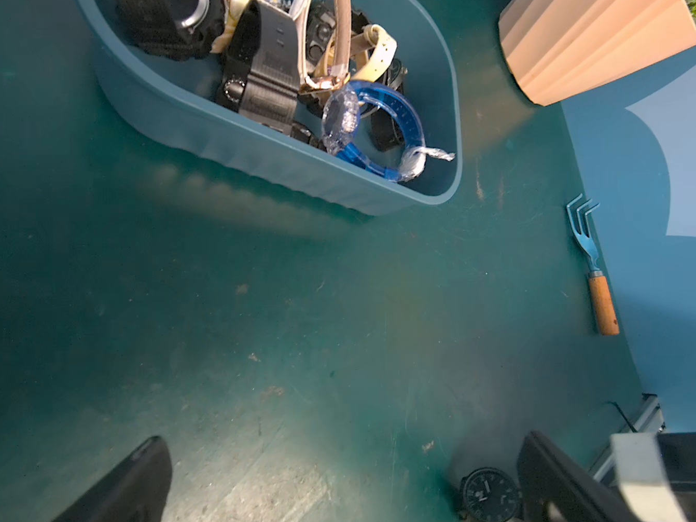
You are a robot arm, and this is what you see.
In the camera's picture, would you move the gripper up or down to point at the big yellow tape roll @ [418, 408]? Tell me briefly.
I can't find the big yellow tape roll in this picture.

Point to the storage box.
[256, 148]

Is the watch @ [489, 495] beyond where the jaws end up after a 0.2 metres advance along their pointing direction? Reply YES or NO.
NO.

